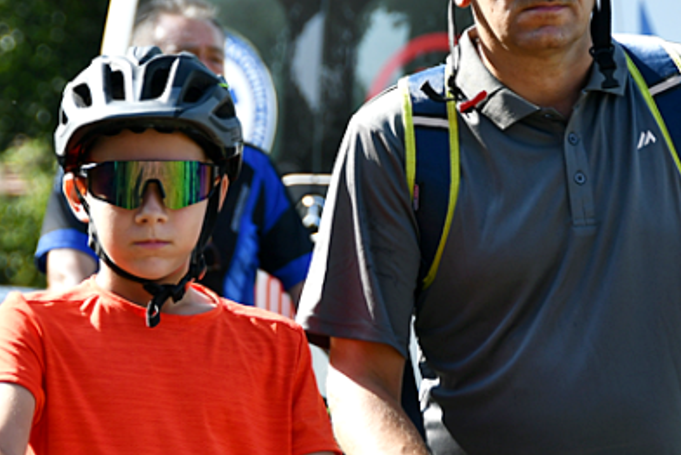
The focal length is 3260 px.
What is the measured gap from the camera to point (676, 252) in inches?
212

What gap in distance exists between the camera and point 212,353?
5.47 meters

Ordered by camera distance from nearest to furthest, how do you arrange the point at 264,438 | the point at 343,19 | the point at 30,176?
the point at 264,438 → the point at 343,19 → the point at 30,176

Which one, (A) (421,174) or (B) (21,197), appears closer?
(A) (421,174)

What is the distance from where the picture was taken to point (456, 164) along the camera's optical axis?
548cm

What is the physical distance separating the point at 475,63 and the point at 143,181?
25.4 inches

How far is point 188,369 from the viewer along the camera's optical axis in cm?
540

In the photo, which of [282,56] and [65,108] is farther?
[282,56]

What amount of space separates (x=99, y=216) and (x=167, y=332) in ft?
0.77

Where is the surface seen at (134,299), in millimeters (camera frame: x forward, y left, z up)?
(5563, 350, -123)

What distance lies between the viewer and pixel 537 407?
17.5 feet

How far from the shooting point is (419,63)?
12048mm

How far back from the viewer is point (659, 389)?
17.4ft

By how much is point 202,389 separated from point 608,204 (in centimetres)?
74

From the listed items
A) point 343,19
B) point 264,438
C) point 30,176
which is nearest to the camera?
point 264,438

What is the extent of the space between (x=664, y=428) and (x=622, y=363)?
13 centimetres

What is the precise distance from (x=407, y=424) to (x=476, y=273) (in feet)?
0.92

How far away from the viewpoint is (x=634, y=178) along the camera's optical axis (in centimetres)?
540

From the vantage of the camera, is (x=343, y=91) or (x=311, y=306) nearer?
(x=311, y=306)

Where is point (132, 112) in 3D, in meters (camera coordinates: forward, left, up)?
(5.52, 0.35, 0.20)

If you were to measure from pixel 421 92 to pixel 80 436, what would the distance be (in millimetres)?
912

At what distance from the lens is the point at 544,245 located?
17.5 ft

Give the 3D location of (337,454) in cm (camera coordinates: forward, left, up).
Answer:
(560, 0, -39)
